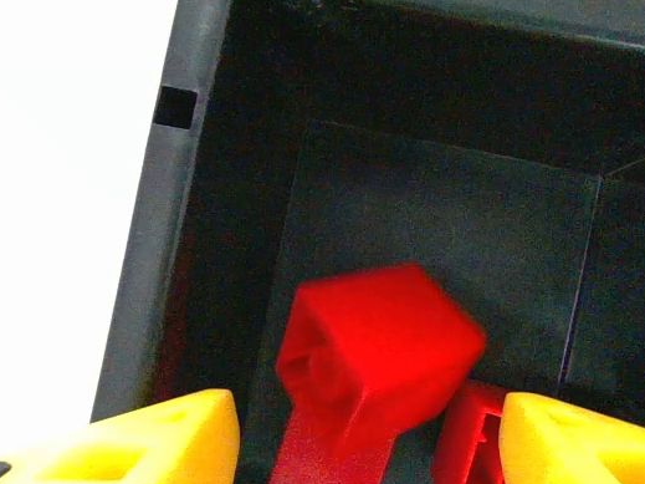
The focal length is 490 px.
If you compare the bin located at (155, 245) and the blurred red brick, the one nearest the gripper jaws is the blurred red brick.
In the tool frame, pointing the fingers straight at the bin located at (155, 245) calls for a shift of 0.037 m left and 0.034 m up.
